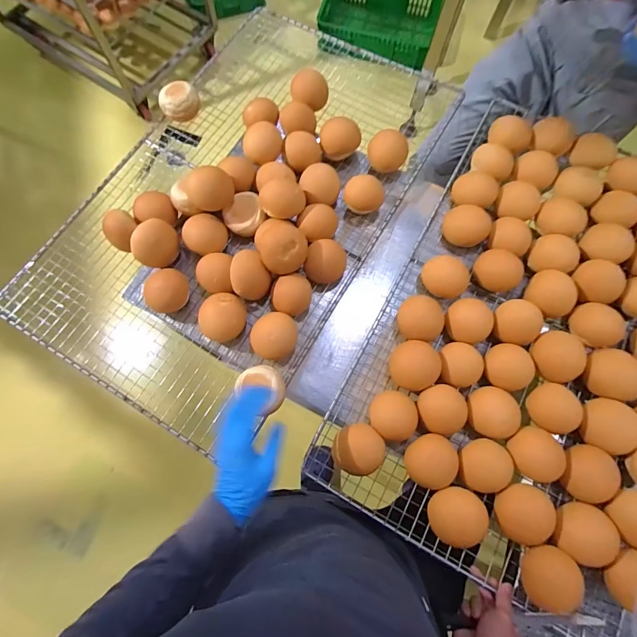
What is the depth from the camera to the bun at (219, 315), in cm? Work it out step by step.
Edge pixels: (222, 292), (222, 344)
Actual span across the line of sight ≈ 9.0 cm
Span in the image = 344 − 292 = 52 px
Focal length ≈ 350 px
Depth = focal length × actual span / span in the image = 350 × 9.0 / 52 = 60.6 cm
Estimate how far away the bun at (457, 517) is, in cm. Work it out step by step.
Edge pixels: (457, 486), (457, 548)
Actual span across the line of sight ≈ 9.3 cm
Span in the image = 548 − 486 = 62 px
Depth = focal length × actual span / span in the image = 350 × 9.3 / 62 = 52.5 cm
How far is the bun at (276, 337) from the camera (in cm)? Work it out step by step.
Edge pixels: (274, 311), (274, 362)
Actual span across the line of sight ≈ 8.9 cm
Span in the image = 362 − 311 = 51 px
Depth = focal length × actual span / span in the image = 350 × 8.9 / 51 = 61.1 cm
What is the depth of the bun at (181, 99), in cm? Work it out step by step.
Edge pixels: (157, 101), (200, 101)
Actual span across the line of sight ≈ 8.8 cm
Span in the image = 200 − 157 = 43 px
Depth = focal length × actual span / span in the image = 350 × 8.8 / 43 = 71.6 cm
